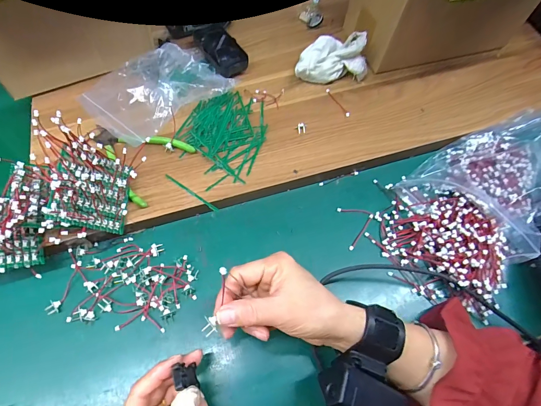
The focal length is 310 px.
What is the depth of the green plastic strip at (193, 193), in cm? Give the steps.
Endpoints: (165, 174), (217, 211)
Real size ≈ 8.0 cm
Size in pixels = √((217 − 165)² + (211 − 174)²) = 64 px
Distance from the camera = focal length × real size ÷ size in pixels = 310 × 8.0 ÷ 64 = 38.8 cm
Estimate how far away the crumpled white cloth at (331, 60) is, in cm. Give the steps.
Endpoints: (294, 68), (366, 62)
Real size ≈ 10.7 cm
Size in pixels = √((366 − 294)² + (68 − 62)²) = 72 px
Distance from the camera = focal length × real size ÷ size in pixels = 310 × 10.7 ÷ 72 = 46.1 cm
